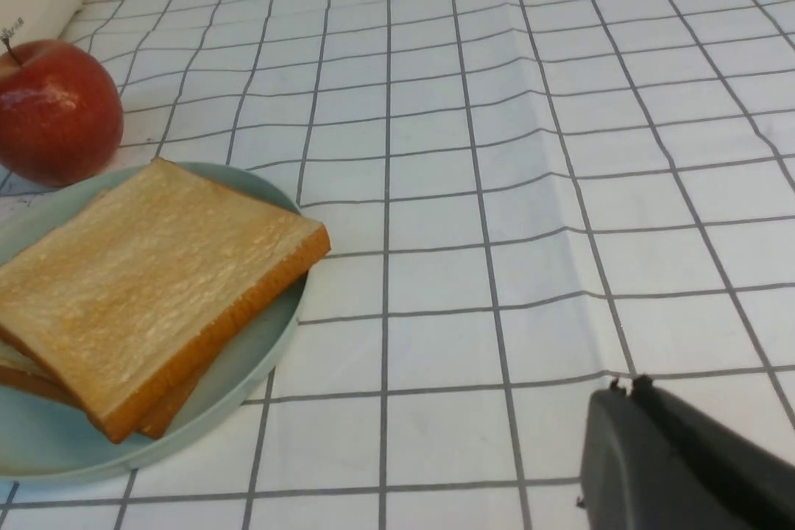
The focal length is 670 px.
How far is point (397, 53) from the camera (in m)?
0.450
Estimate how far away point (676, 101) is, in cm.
36.4
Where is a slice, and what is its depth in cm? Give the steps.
Location: (122, 300)
Edge pixels: (41, 367), (237, 192)
Size in the image = √((237 − 41)² + (367 − 192)²) = 263 px
Real size ≈ 11.1 cm
Depth = focal length × real size ÷ size in the image = 670 × 11.1 ÷ 263 = 28.3 cm
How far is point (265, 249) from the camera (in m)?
0.277
